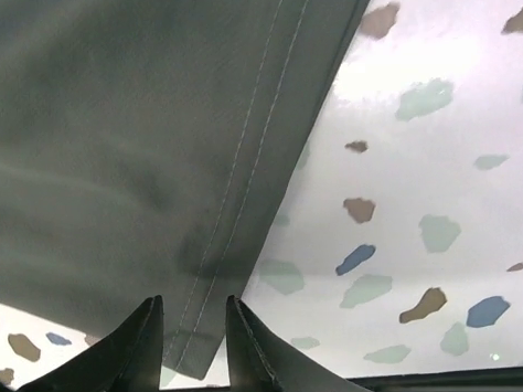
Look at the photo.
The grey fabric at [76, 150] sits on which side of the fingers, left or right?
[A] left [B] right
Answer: A
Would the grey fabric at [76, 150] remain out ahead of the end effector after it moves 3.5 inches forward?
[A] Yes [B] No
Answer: B
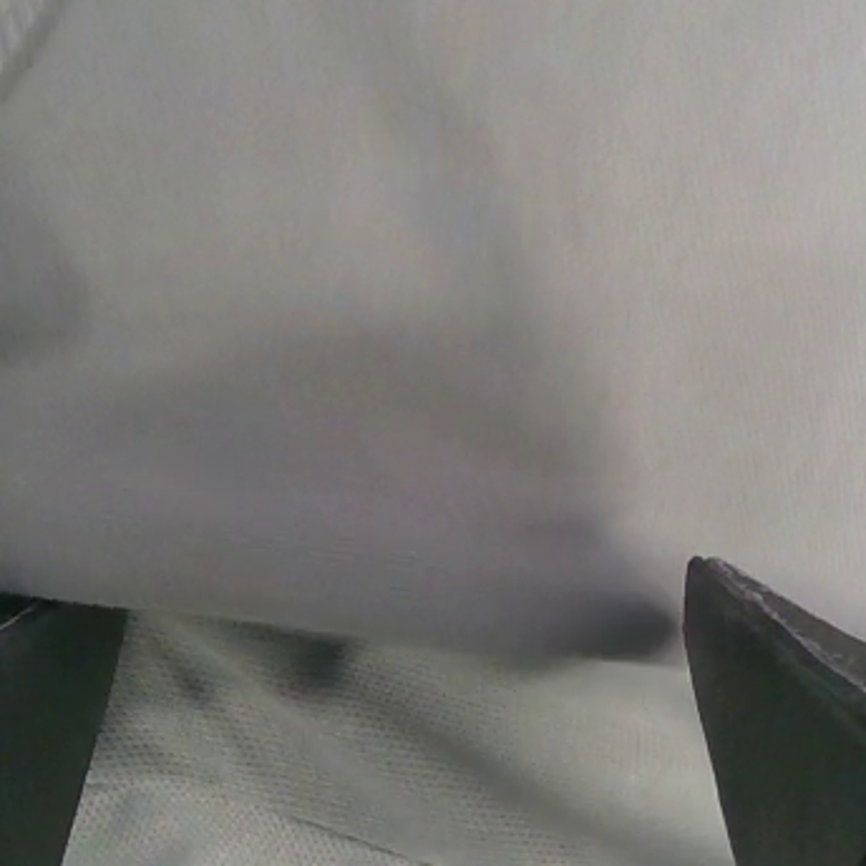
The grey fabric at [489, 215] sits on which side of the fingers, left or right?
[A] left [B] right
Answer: B
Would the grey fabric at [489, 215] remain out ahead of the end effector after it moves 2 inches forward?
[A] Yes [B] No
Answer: B
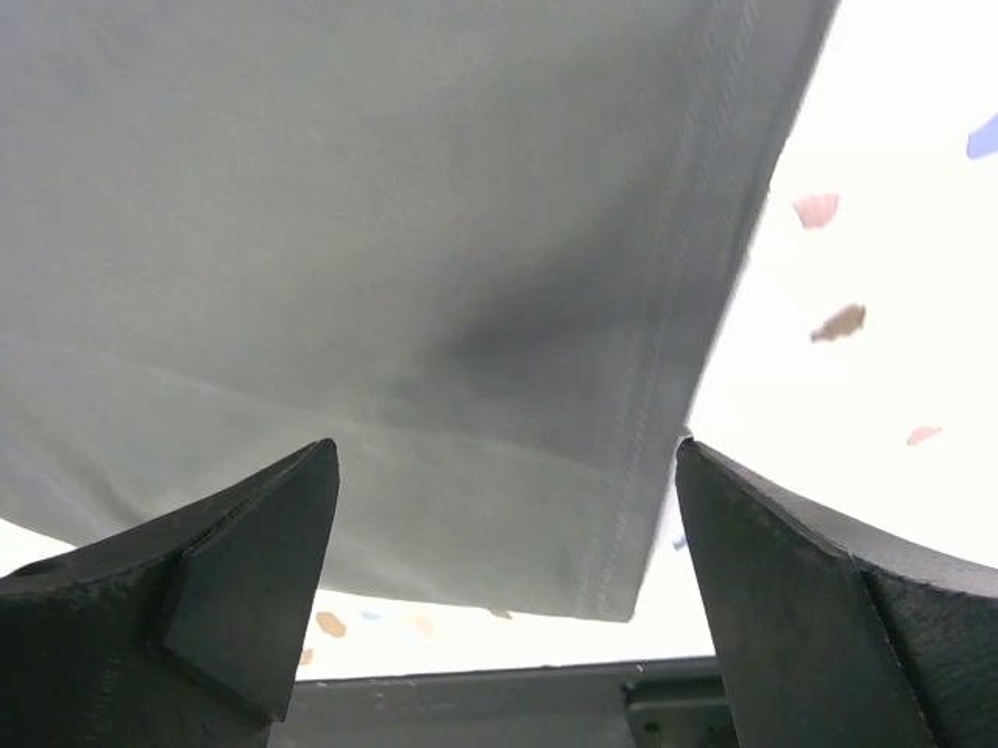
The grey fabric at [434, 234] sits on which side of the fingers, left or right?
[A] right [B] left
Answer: B
